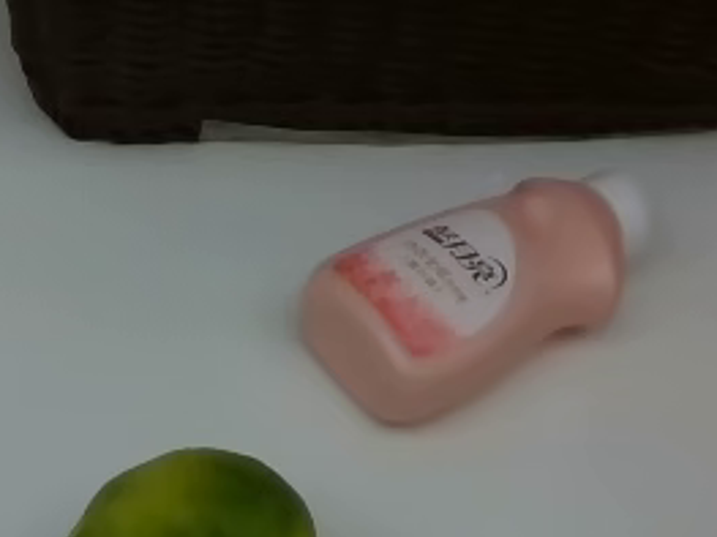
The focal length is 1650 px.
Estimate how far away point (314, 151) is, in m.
0.52
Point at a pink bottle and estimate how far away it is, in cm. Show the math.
Pixel: (437, 306)
Opposite edges: (323, 361), (646, 223)
Apparent span = √((646 - 323)² + (361 - 223)²) = 351 px
Physical span ≈ 10.0 cm
Depth = focal length × physical span / apparent span = 1650 × 10.0 / 351 = 47.0 cm
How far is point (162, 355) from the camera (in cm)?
46.4
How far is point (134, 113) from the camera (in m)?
0.50
